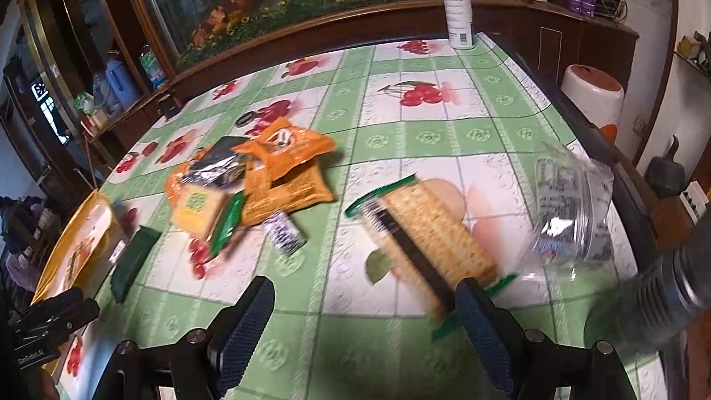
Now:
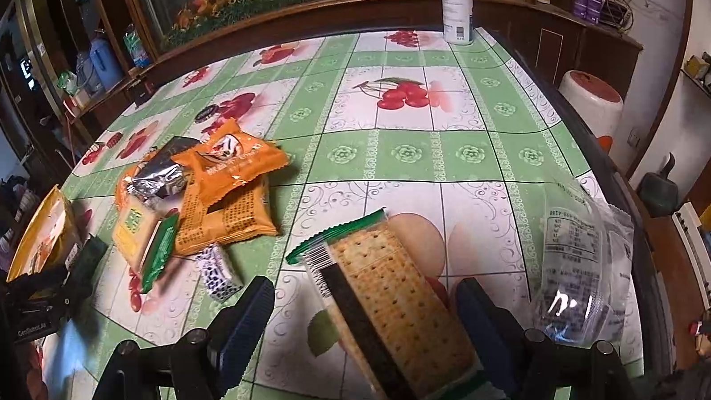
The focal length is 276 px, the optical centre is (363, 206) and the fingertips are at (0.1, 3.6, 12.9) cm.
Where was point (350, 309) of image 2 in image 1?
[401, 236]
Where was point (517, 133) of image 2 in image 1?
[516, 117]
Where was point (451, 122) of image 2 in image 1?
[461, 112]
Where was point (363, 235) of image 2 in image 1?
[404, 190]
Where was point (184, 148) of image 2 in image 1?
[238, 143]
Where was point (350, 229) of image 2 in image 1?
[393, 187]
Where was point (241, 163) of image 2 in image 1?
[299, 147]
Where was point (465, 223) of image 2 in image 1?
[479, 182]
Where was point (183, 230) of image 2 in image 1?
[250, 202]
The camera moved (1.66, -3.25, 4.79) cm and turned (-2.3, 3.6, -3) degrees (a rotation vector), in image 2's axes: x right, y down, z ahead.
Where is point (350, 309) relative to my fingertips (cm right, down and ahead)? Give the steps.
Match in image 1: (401, 236)
Lens distortion: small
Corrected for the turn = (401, 236) rotated by (2.3, -3.6, 3) degrees = (382, 226)
Shift in y = 226 − 309 = -83 px
Pixels from centre = 226 − 206 = 20 px
Depth = (focal length × move down − pixels from centre × move ahead) ÷ shift = (276 × (-3.25) − 20 × 4.79) ÷ (-83) = (-897 − 95.8) ÷ (-83) = -992.8 ÷ (-83) = 12.0 cm
Right of the camera ≈ -0.6 cm
Down from the camera ≈ 4.7 cm
Offset = (right, down, depth) − fingertips = (-0.6, 4.7, 12.0) − (0.1, 3.6, 12.9) = (-0.7, 1.1, -0.9) cm
Would closing now pinch that exact spot? yes
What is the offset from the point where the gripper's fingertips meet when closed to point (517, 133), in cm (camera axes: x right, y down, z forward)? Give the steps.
Match in image 1: (516, 117)
Lens distortion: too large to triangulate
Depth by eye ≈ 20.4 cm
Right of the camera ≈ 13.3 cm
Down from the camera ≈ -6.3 cm
Offset = (right, down, depth) − fingertips = (13.3, -6.3, 20.4) − (0.1, 3.6, 12.9) = (13.2, -9.9, 7.5) cm
Would closing now pinch that exact spot? no
